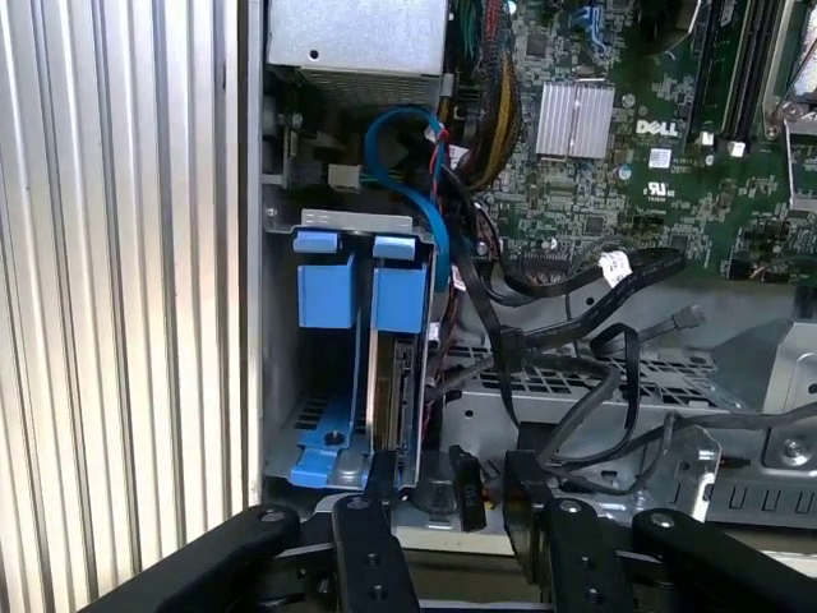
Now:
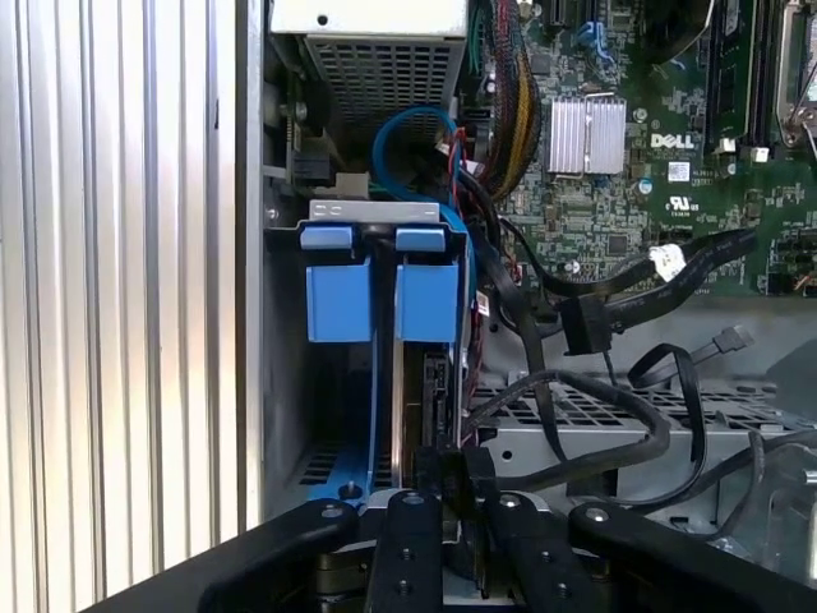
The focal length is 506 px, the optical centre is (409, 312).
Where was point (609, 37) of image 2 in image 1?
[607, 19]
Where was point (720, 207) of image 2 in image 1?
[695, 194]
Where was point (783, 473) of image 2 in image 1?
[688, 447]
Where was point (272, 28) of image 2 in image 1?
[269, 60]
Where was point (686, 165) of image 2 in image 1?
[667, 152]
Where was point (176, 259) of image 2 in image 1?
[189, 215]
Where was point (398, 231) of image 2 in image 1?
[377, 239]
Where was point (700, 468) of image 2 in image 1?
[629, 434]
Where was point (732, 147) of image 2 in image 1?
[710, 141]
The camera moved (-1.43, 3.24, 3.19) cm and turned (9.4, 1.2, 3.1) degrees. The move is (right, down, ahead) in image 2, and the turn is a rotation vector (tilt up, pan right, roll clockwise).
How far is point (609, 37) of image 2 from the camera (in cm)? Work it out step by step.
In image 1: (607, 19)
Lens distortion: small
With the camera's turn undone = (607, 19) rotated by (-9.4, -1.2, -3.1) degrees = (568, 114)
Disparity in y = 114 - 37 = 77 px
Pixels from centre = 114 - 312 = -198 px
Depth = (focal length * move down - pixels from centre * move ahead) / disparity = (506 * 3.24 - (-198) * 3.19) / 77 = (1639.44 - (-631.62)) / 77 = 2271.06 / 77 = 29.5 cm
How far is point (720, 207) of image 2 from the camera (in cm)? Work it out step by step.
In image 1: (695, 194)
Lens distortion: small
With the camera's turn undone = (695, 194) rotated by (-9.4, -1.2, -3.1) degrees = (670, 266)
Disparity in y = 266 - 207 = 59 px
Pixels from centre = 266 - 312 = -46 px
Depth = (focal length * move down - pixels from centre * move ahead) / disparity = (506 * 3.24 - (-46) * 3.19) / 59 = (1639.44 - (-146.74)) / 59 = 1786.18 / 59 = 30.3 cm
